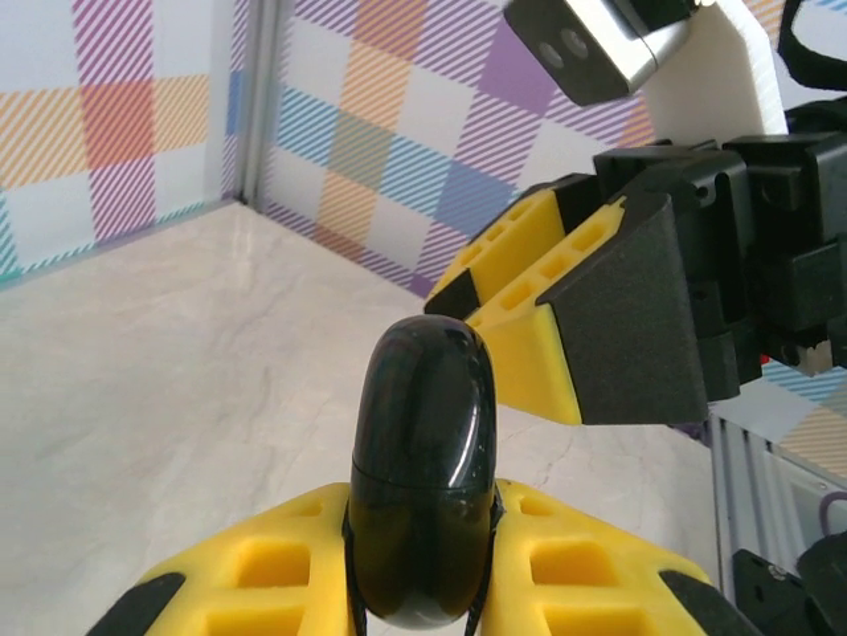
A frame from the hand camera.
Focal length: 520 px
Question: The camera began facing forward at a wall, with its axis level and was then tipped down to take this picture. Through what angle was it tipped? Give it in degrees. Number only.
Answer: 34

